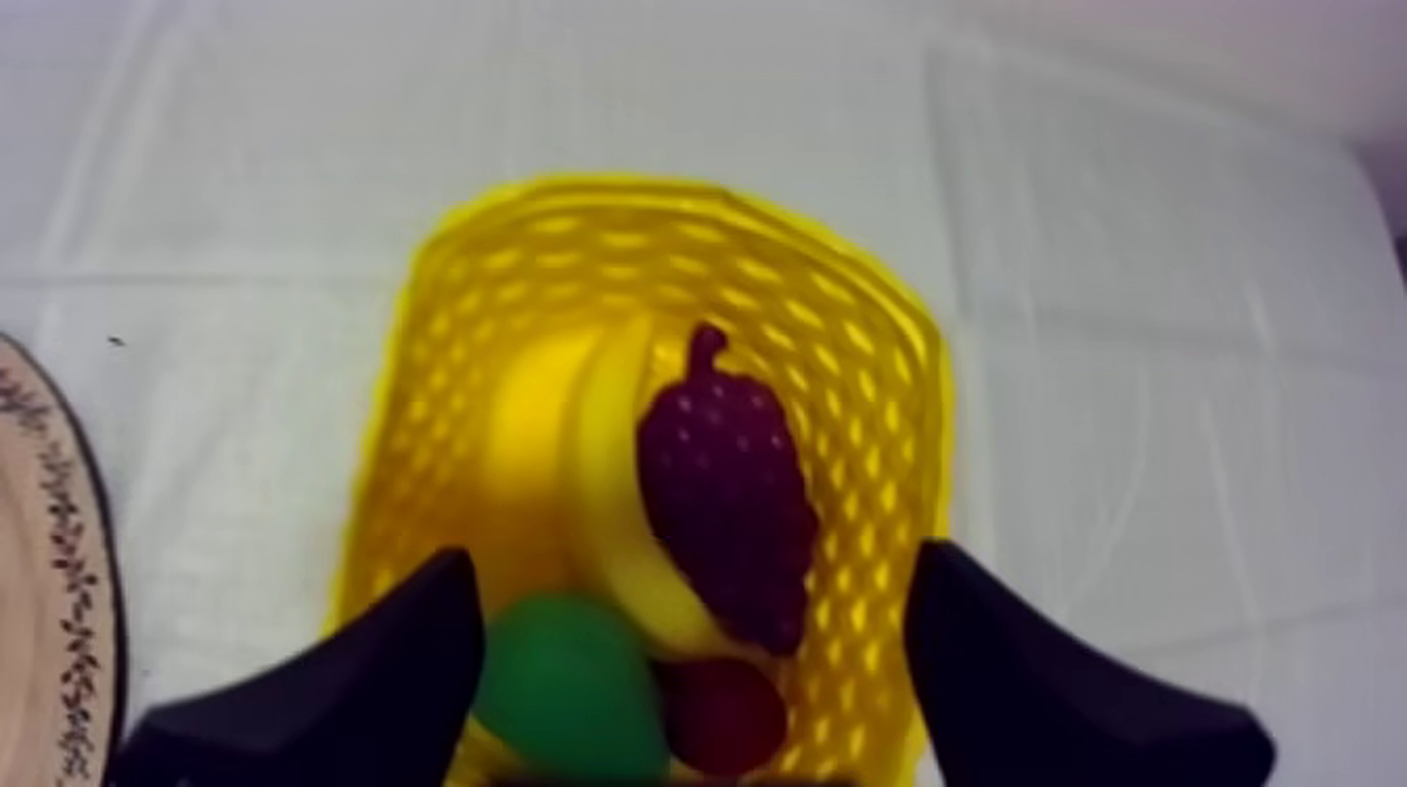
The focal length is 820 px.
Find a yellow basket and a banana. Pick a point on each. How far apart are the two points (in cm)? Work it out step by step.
Yellow basket: at (574, 252), depth ≈ 27.4 cm
Banana: at (622, 557), depth ≈ 29.3 cm
Offset across the image ≈ 11.0 cm
Depth offset = 29.3 - 27.4 = 1.9 cm
Total distance = √(offset across the image² + depth offset²) = √(11.0² + 1.9²) = 11.2 cm
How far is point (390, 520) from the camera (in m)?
0.224
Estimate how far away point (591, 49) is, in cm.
38.7
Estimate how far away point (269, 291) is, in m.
0.318
